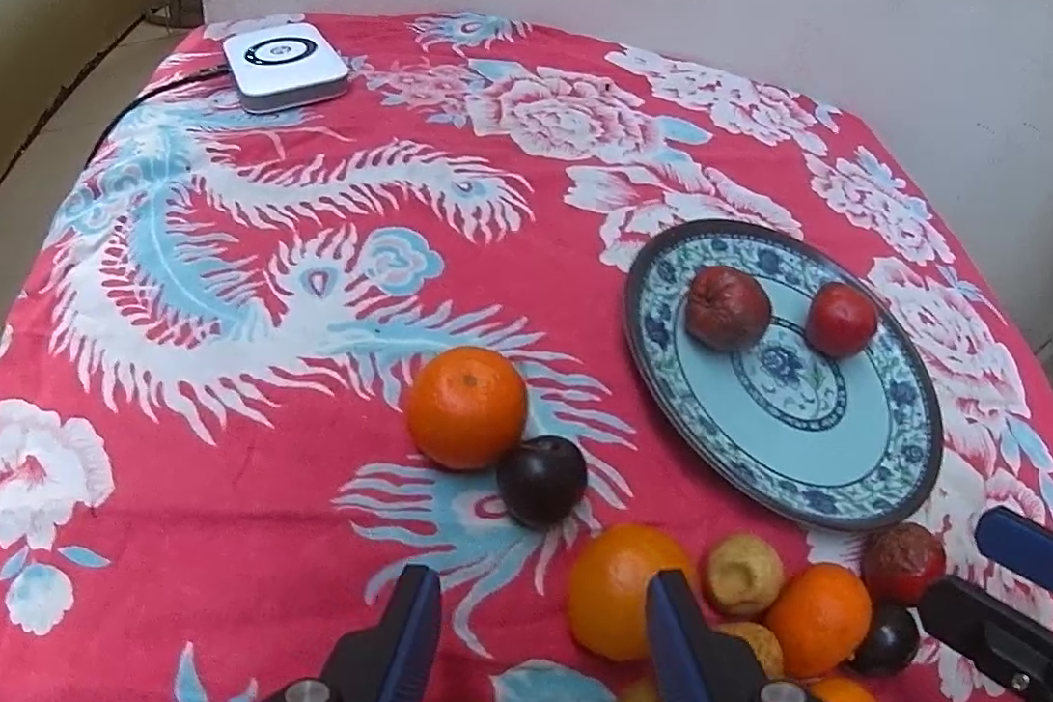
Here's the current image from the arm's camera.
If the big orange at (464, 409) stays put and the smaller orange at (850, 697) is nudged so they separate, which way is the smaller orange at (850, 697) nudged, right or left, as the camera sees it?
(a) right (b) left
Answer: a
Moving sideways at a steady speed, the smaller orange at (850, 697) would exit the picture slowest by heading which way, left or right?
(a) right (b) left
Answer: b
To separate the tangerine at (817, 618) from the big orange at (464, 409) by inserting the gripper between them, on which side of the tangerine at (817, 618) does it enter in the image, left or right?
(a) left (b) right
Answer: a
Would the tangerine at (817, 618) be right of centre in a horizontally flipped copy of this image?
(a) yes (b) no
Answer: b
